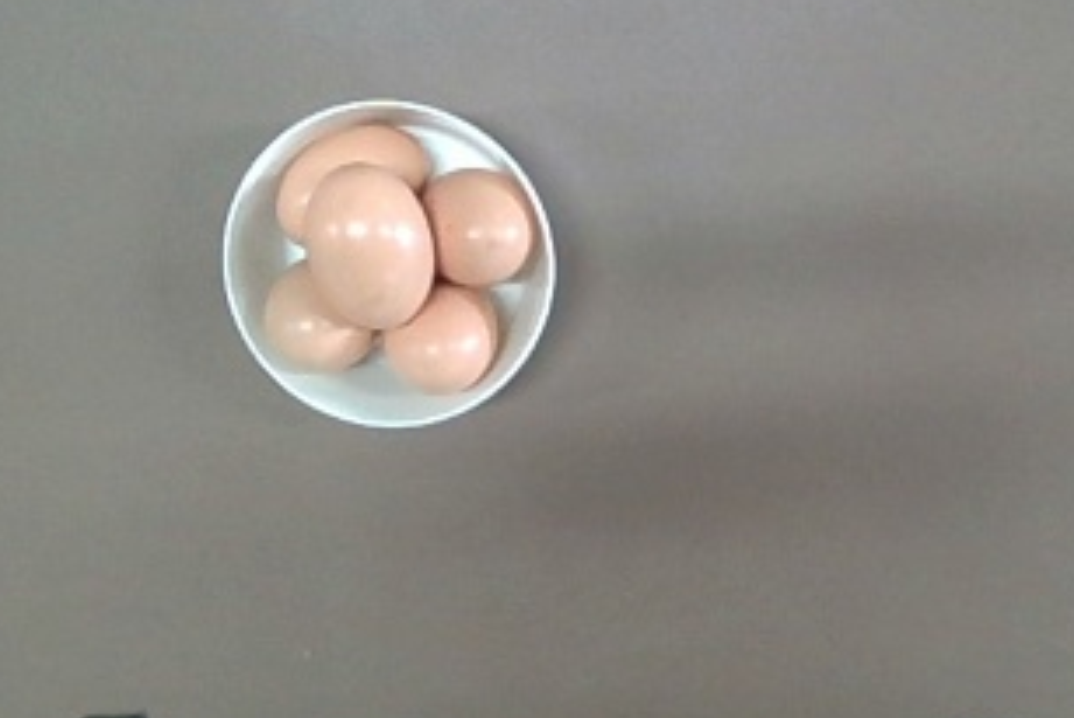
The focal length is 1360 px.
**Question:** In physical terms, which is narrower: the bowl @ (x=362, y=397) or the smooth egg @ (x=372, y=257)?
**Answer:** smooth egg

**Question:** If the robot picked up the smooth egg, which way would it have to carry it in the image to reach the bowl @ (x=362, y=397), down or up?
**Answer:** down

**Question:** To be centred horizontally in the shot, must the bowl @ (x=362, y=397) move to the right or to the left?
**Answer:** right

